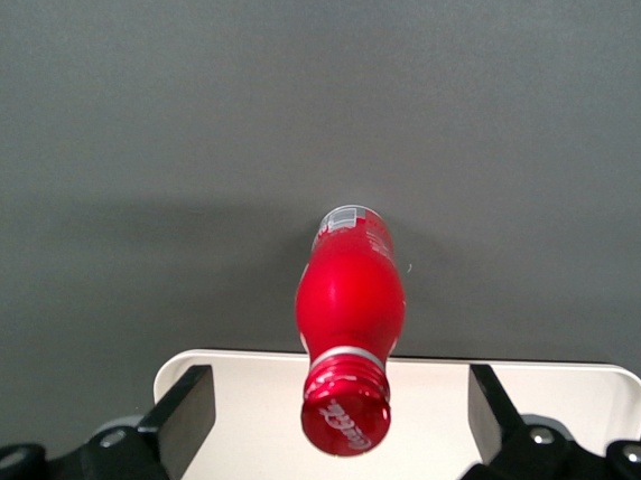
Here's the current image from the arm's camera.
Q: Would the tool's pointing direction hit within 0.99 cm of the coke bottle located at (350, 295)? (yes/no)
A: No.
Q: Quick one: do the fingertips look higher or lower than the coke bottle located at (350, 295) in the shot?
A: Lower.
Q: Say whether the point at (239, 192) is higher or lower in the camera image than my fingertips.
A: Higher.
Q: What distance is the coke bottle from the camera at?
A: 17.2 cm.
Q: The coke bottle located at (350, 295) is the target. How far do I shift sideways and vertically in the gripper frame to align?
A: 0.4 cm to the right, then 2.3 cm up.
